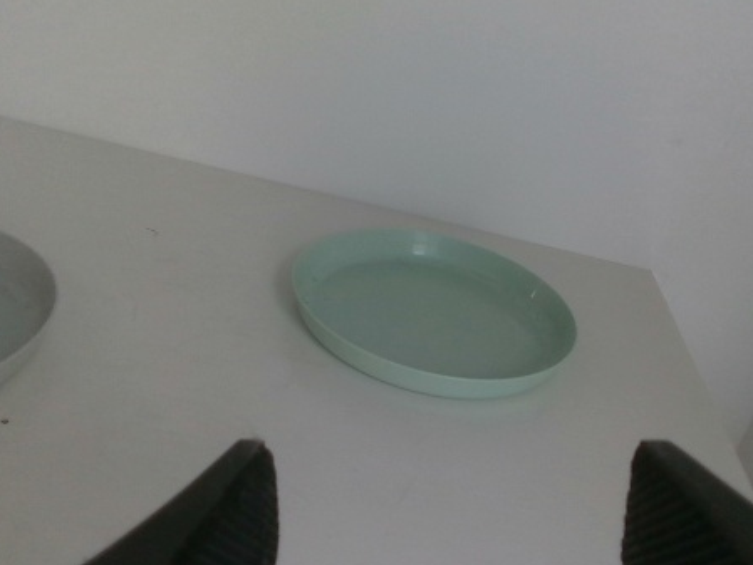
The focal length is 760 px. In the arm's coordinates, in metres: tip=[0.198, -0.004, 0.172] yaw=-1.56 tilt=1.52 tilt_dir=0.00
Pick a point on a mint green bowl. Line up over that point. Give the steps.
Mint green bowl: pixel (426, 311)
Going straight down, the gripper lands: below the image
Offset right in the image ≈ 0.023 m
Offset up in the image ≈ 0.367 m
Image right, in the arm's axes = (cos(yaw), sin(yaw)) = (cos(-1.56), sin(-1.56)) = (0.011, -1.000)
Image up, in the arm's axes = (-sin(yaw), cos(yaw)) = (1.000, 0.011)
Move = offset right × image right + offset up × image up = 0.023 × (0.011, -1.000) + 0.367 × (1.000, 0.011) = (0.367, -0.019) m
Target = tip + move = (0.198, -0.004) + (0.367, -0.019) = (0.565, -0.023) m
Length of the move = √(0.367² + (-0.019)²) = 0.367 m
Already lined up (within 0.02 m)? 0.367 ≥ 0.02, so no
